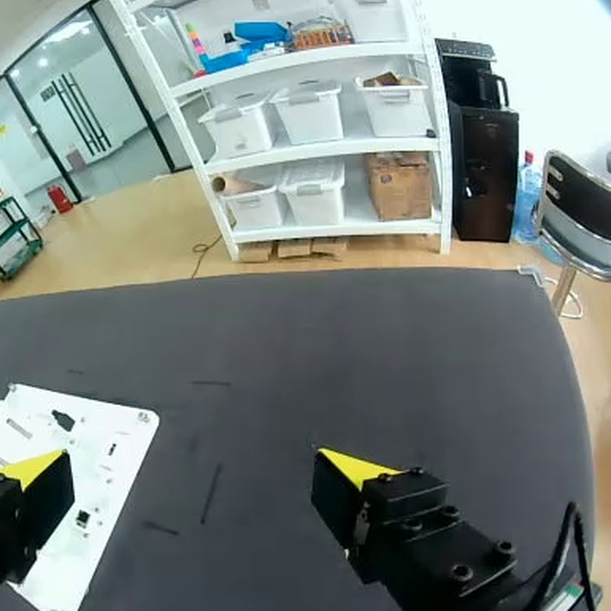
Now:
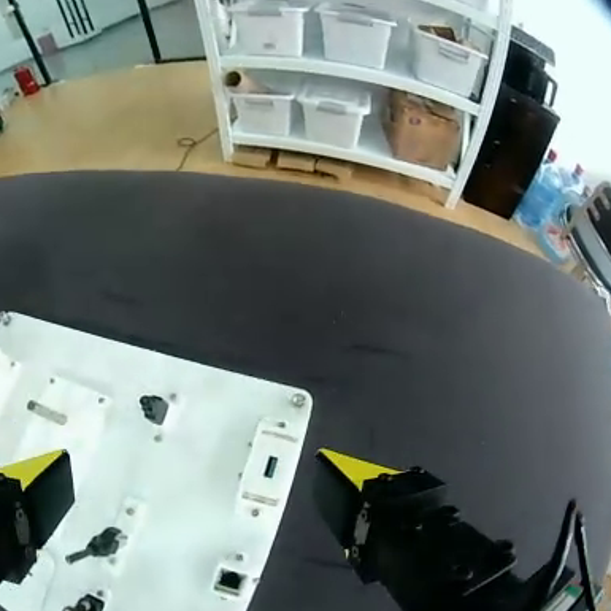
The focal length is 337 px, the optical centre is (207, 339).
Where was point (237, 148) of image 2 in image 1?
[241, 247]
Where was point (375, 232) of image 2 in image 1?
[241, 303]
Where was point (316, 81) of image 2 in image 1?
[293, 167]
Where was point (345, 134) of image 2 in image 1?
[329, 211]
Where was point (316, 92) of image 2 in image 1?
[294, 178]
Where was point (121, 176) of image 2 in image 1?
[93, 295]
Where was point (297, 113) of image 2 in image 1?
[284, 202]
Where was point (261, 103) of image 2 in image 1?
[250, 201]
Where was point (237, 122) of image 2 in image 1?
[236, 223]
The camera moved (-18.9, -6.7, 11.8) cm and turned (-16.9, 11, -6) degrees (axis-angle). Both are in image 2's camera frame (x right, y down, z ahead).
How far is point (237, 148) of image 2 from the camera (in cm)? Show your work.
In image 1: (241, 247)
Lens distortion: too large to triangulate
Depth ≈ 136.6 cm
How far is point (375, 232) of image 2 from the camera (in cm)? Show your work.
In image 1: (241, 303)
Lens distortion: too large to triangulate
Depth ≈ 28.7 cm
